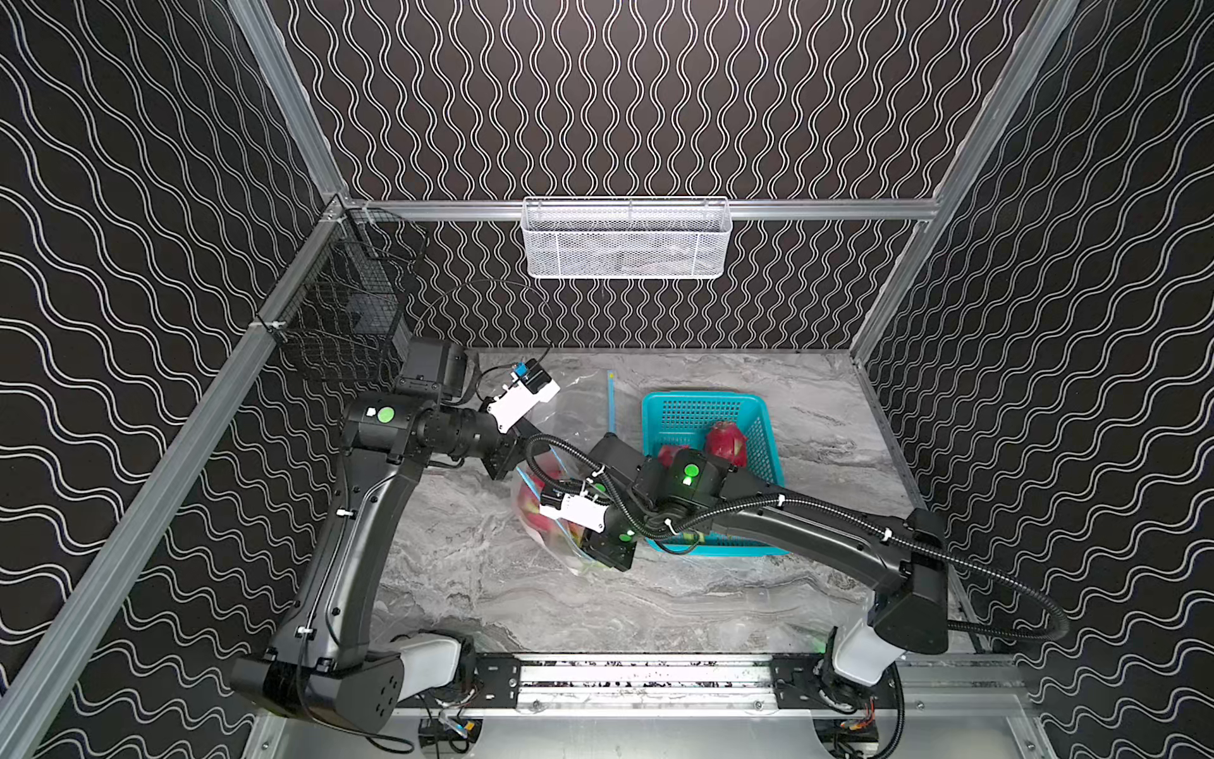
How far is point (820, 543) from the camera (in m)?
0.449
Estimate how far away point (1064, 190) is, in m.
0.700
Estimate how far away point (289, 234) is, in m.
0.813
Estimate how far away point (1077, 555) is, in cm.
65.4
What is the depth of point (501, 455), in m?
0.575
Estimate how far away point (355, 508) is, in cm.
41.6
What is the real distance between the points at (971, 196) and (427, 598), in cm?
125.2
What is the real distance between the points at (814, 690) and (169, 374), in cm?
101.3
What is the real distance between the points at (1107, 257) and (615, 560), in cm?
75.9
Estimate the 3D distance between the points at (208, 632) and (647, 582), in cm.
65.5
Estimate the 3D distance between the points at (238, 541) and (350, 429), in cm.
43.4
